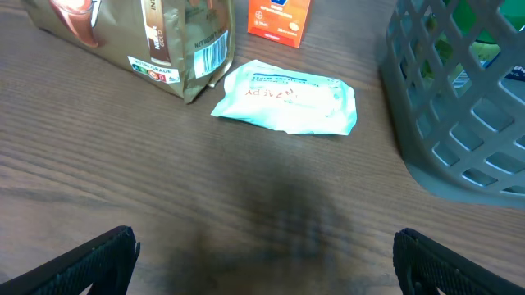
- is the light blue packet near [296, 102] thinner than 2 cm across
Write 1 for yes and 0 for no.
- 0
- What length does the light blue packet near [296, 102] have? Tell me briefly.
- Roughly 12.8 cm.
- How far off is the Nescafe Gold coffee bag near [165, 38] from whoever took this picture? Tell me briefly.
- Looks like 19.9 cm.
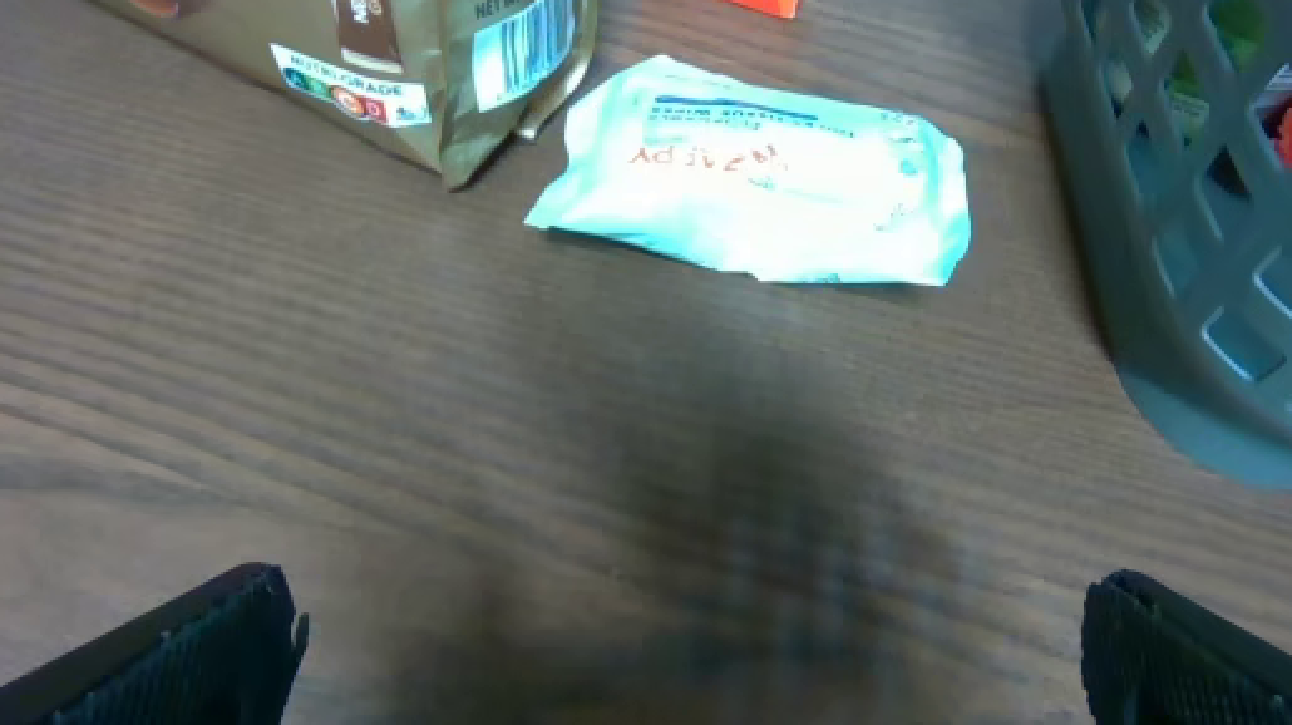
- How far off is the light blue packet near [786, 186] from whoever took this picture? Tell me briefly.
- Looks like 23.4 cm.
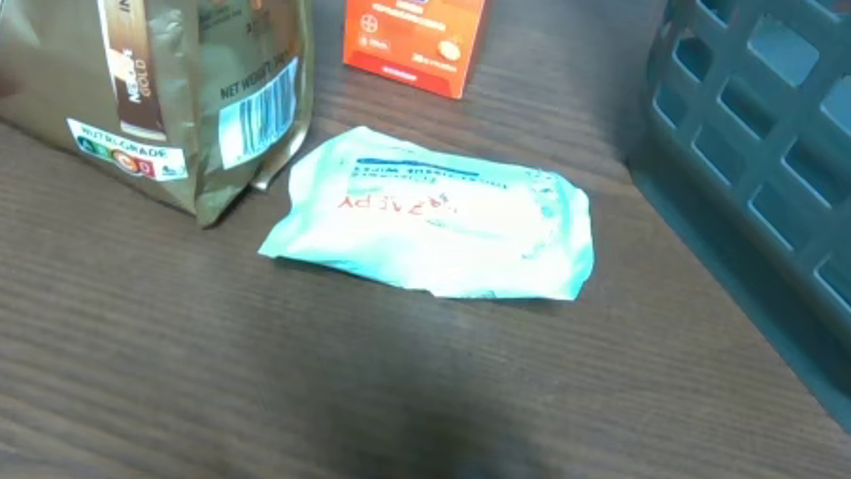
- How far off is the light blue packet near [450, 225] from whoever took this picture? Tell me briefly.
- Looks like 23.4 cm.
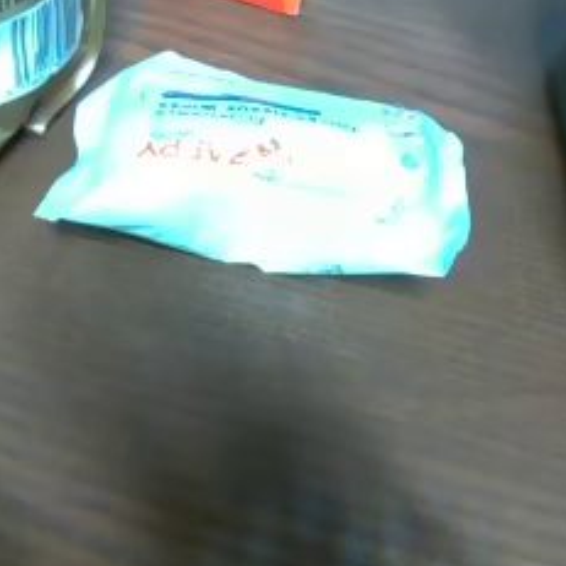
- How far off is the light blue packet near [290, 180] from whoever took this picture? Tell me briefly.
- Looks like 23.4 cm.
